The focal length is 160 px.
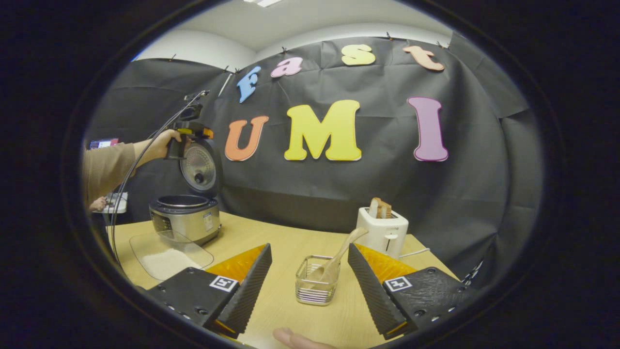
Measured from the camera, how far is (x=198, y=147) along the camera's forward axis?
0.457 m

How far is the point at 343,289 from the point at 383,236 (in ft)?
0.585

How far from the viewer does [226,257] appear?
15.69 inches

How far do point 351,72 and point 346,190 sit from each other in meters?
0.665

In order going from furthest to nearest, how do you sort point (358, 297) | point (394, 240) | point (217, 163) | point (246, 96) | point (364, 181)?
point (246, 96)
point (364, 181)
point (217, 163)
point (394, 240)
point (358, 297)

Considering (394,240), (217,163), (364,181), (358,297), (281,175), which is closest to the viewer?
(358,297)

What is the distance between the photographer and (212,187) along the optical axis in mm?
509

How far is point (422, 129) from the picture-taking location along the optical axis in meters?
0.441

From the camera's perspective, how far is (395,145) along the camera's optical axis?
0.506m

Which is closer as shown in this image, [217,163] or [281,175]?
[217,163]

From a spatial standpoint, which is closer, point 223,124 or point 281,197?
point 281,197

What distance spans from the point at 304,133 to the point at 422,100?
55.5 centimetres

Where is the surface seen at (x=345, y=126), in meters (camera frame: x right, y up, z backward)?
(0.156, 0.289, -0.590)

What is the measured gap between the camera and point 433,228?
48.3 cm

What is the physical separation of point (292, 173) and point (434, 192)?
2.015 feet

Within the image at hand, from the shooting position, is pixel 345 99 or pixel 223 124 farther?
pixel 223 124

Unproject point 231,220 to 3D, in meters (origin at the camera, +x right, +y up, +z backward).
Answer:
(-0.411, -0.190, -0.781)

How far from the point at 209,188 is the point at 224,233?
233 mm

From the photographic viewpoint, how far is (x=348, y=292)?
27.1 cm

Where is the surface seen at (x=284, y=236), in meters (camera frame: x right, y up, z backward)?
(-0.096, -0.219, -0.626)

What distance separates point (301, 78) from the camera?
679mm

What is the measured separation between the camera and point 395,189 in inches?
21.17

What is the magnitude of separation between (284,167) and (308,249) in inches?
16.43
